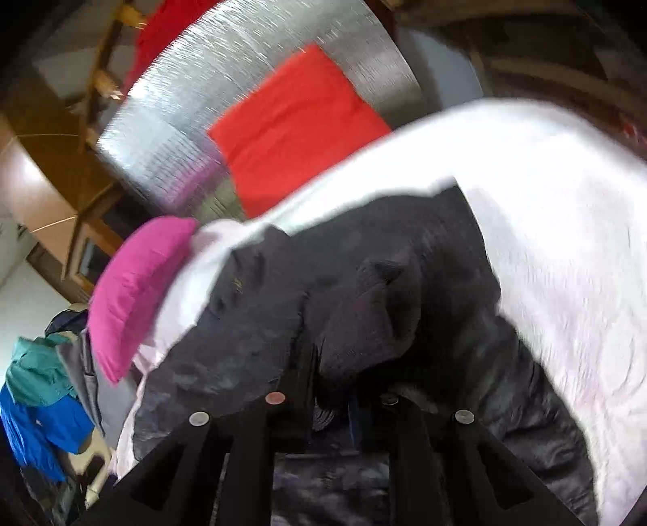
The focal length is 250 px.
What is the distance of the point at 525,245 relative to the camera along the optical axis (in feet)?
0.49

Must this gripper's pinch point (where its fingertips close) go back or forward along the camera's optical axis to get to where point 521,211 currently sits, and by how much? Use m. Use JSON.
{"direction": "forward", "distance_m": 0.034}

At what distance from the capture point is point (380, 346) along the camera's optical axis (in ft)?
0.30

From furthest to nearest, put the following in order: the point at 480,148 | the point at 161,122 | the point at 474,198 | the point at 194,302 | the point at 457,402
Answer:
the point at 161,122 > the point at 194,302 > the point at 480,148 > the point at 474,198 > the point at 457,402

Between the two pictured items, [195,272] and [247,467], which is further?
[195,272]

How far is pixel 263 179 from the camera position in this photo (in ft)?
1.66

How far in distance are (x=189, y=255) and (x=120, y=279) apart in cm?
16.2

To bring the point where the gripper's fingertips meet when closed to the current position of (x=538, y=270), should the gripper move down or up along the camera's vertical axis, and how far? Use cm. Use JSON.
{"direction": "up", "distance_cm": 4.7}

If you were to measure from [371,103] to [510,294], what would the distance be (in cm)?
64.4

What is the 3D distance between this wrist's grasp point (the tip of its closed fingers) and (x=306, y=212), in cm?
29.4

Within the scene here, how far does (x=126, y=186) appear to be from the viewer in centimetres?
64.6

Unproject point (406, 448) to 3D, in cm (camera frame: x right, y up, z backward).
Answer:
(2.1, -4.4, -5.4)

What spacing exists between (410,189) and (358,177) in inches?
4.31

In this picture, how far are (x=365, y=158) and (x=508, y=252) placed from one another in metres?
0.31

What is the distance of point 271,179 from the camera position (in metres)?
0.50

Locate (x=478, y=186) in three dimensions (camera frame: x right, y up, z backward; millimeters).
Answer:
(157, 103, -208)

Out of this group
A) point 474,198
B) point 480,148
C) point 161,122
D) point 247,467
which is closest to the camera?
point 247,467

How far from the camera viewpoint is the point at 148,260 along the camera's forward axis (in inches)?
14.42

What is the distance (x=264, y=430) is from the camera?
0.06 metres

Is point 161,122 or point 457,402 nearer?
point 457,402

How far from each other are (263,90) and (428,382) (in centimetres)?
68.8

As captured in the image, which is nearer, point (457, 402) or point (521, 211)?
point (457, 402)

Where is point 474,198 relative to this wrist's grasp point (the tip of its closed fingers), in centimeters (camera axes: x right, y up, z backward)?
(14.5, 12.2, -7.4)

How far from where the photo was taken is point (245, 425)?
6.3 centimetres

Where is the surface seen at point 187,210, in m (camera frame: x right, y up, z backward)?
(-0.519, 0.278, -0.788)

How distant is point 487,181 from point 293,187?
1.250 ft

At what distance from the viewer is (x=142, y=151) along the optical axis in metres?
0.57
